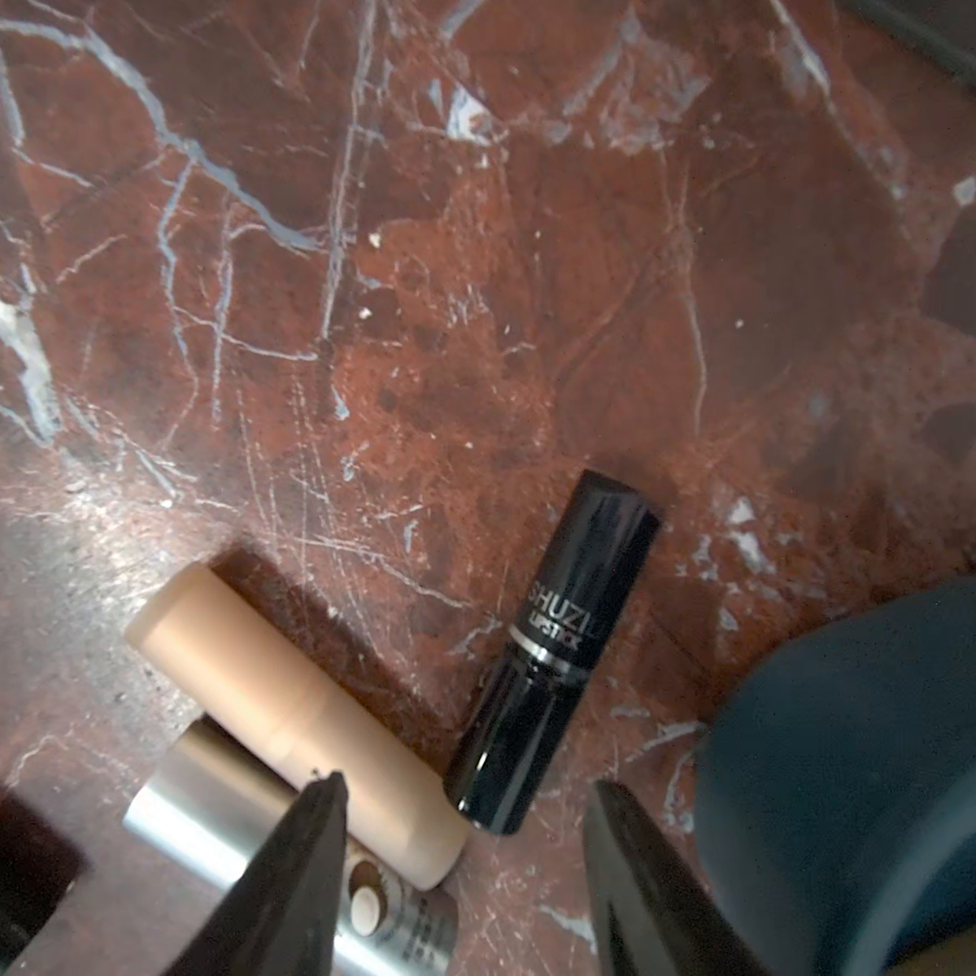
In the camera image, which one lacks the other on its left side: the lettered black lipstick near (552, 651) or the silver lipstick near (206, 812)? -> the silver lipstick
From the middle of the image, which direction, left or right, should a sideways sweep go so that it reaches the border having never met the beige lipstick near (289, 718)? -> right
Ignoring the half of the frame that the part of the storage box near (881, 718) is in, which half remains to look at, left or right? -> left
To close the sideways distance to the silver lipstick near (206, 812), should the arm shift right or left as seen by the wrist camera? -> left
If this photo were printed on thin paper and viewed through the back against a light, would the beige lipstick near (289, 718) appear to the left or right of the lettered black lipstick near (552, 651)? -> right
